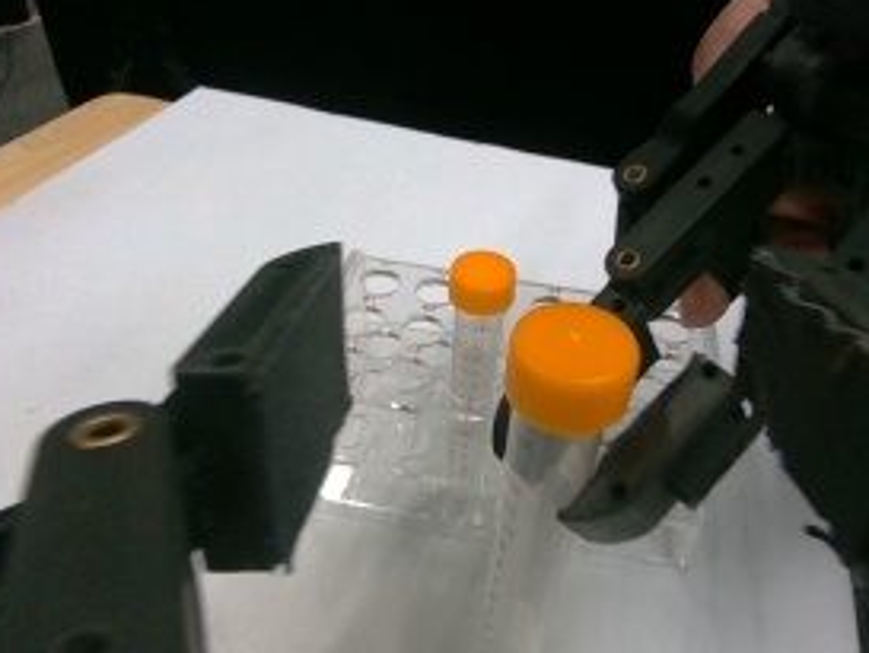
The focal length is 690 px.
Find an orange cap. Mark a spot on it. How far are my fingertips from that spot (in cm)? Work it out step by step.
Where the fingertips would meet: pixel (539, 317), depth ≈ 11.4 cm
Orange cap: pixel (571, 374), depth ≈ 10.7 cm
Forward = object depth - fingertip depth = 10.7 - 11.4 = -0.7 cm
Right of the fingertips ≈ 0.4 cm
Down from the fingertips ≈ 0.8 cm
Total distance = sqrt(forward^2 + right^2 + down^2) = sqrt((-0.7)^2 + 0.4^2 + 0.8^2) = 1.1 cm
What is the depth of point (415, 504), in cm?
28.0
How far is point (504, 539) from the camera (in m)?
0.138
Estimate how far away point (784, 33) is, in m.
0.162
